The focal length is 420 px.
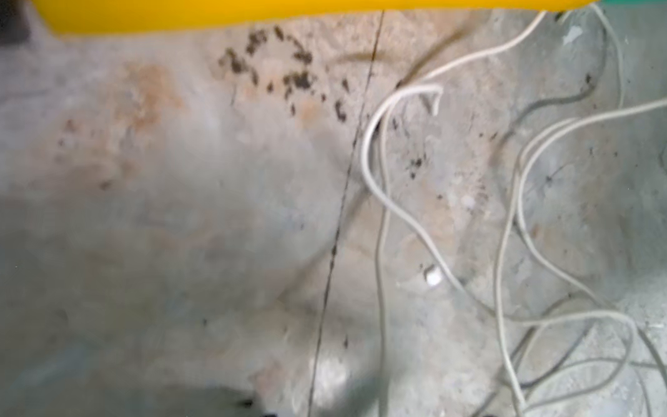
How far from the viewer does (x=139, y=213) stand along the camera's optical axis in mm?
89

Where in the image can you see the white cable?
(564, 329)

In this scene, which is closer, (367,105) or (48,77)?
(48,77)

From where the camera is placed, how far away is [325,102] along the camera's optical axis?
0.103 metres

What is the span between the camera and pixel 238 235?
9.7 cm

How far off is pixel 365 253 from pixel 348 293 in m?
0.010

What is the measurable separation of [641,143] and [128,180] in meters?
0.177

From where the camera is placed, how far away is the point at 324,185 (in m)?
0.104

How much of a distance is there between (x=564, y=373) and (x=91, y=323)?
0.140m

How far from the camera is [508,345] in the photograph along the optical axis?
130mm

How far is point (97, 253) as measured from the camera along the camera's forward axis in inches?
3.42

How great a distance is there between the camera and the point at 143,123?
0.292 feet

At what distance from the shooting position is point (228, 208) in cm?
9.6

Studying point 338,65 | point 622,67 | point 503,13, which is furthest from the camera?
point 622,67

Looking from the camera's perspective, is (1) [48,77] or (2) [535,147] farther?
(2) [535,147]

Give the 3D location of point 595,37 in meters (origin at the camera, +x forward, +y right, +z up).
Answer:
(0.142, 0.096, 0.058)

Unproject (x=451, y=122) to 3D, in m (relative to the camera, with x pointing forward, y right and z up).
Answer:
(0.118, 0.035, 0.023)
